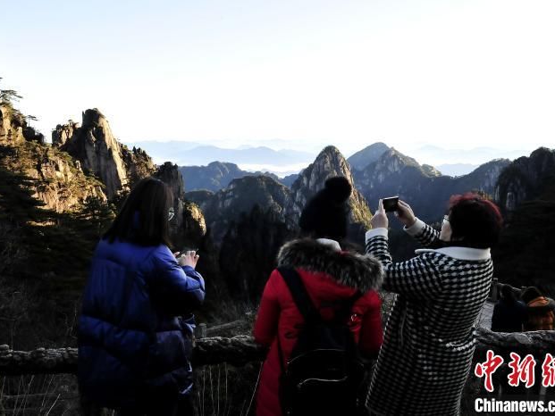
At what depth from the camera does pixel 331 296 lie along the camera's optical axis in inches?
82.3

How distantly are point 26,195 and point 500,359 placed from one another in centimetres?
2880

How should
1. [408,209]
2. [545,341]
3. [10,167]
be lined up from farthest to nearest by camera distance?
[10,167] → [545,341] → [408,209]

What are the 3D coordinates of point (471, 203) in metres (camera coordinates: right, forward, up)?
(1.01, 2.30, 0.03)

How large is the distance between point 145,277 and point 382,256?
1226 mm

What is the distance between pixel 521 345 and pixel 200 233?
58035 millimetres

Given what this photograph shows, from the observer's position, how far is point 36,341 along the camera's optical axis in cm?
1749

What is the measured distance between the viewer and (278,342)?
88.1 inches

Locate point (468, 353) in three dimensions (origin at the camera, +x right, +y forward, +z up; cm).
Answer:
(108, 247, -82)

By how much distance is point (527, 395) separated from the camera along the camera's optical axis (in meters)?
3.42

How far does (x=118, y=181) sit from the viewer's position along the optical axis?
58999 mm

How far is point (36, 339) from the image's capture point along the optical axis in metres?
17.5

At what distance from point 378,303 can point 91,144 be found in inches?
2383

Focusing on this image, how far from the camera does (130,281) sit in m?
2.07

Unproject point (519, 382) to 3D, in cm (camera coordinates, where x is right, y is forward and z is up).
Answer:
(185, 336, -133)

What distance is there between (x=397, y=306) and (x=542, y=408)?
2.02 m

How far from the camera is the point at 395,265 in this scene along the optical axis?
7.51 ft

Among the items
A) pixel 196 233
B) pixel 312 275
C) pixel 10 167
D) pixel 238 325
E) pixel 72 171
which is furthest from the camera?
pixel 196 233

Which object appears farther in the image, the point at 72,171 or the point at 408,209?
the point at 72,171

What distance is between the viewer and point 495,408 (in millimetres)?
3511

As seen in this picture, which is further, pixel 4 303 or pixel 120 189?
pixel 120 189

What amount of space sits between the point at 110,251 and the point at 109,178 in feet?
198

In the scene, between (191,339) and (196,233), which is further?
(196,233)
